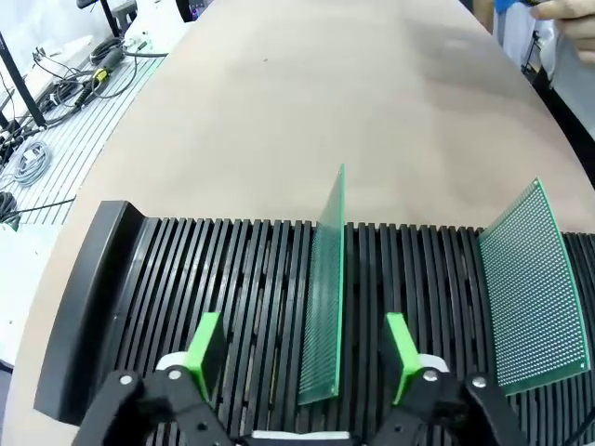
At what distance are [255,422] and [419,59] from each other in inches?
19.02

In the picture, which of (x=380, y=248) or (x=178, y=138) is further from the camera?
(x=178, y=138)

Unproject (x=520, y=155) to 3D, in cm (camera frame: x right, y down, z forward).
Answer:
(24.6, -8.4, 30.4)

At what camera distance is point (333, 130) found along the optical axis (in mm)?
338

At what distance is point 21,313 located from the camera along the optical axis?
1.201 feet

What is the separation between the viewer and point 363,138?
32.7cm

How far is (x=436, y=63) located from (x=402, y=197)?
0.272 m

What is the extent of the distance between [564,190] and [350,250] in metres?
0.261

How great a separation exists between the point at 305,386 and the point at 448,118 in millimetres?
321

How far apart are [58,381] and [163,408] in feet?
0.474

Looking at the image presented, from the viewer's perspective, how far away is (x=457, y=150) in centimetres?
31.2

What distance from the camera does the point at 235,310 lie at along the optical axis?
0.715 ft

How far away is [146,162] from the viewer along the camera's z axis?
336mm

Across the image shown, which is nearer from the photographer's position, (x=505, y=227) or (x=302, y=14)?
(x=505, y=227)

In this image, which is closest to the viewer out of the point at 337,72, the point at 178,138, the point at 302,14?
the point at 178,138

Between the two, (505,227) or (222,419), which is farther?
(505,227)

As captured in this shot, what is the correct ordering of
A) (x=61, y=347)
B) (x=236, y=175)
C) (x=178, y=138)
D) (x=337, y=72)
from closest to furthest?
(x=61, y=347) < (x=236, y=175) < (x=178, y=138) < (x=337, y=72)

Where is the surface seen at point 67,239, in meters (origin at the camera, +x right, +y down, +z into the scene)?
(-0.237, 0.008, 0.286)

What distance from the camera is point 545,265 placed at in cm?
15.4

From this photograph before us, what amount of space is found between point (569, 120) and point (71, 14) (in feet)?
11.611

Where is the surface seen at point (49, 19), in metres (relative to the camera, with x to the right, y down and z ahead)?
(-2.136, -1.830, 1.842)

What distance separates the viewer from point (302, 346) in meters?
0.202

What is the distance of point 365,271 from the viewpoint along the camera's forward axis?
22.6cm
